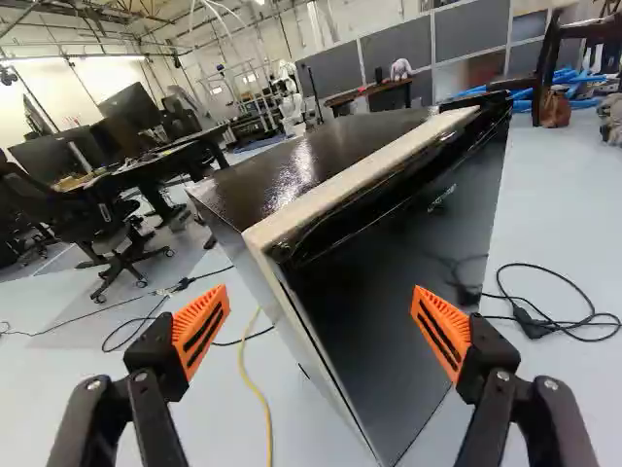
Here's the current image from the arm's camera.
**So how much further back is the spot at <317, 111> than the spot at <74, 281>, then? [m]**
Relative to the camera, the spot at <317, 111> is deeper than the spot at <74, 281> by 0.7 meters.

